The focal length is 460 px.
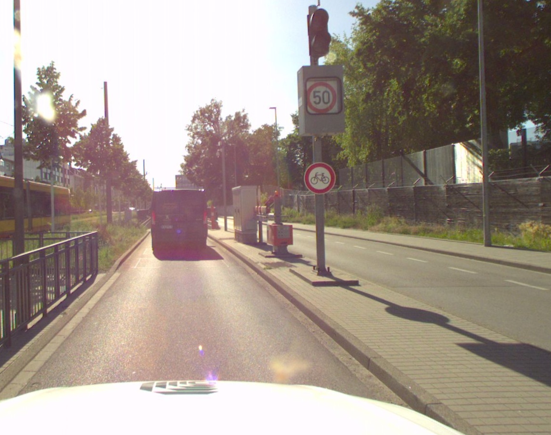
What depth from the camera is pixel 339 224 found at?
29.8 meters

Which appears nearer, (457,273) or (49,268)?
(49,268)

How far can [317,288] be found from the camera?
25.9 feet

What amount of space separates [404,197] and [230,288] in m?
18.1

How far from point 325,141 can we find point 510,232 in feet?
186

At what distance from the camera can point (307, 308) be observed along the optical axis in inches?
267

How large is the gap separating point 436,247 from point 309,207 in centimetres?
2410

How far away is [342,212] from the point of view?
32.9m

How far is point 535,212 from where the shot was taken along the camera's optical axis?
56.3 ft

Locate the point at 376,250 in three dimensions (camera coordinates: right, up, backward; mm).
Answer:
(3023, -1024, -16012)

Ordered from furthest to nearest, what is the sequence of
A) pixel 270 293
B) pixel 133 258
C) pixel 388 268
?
pixel 133 258, pixel 388 268, pixel 270 293

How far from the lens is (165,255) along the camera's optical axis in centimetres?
1386

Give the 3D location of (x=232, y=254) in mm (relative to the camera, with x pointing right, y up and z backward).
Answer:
(-1384, -1107, -14111)

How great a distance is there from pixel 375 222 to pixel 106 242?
15593 millimetres

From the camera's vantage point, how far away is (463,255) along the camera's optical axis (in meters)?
14.8

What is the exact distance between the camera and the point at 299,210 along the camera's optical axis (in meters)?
43.0

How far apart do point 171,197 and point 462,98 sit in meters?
17.7

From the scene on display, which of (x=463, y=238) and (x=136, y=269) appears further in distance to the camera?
(x=463, y=238)

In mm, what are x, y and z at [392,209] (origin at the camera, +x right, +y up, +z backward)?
(5738, 460, -26125)

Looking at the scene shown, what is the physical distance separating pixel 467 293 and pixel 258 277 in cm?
358

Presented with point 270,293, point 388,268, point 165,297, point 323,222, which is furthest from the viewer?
point 323,222

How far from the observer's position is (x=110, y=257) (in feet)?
39.6
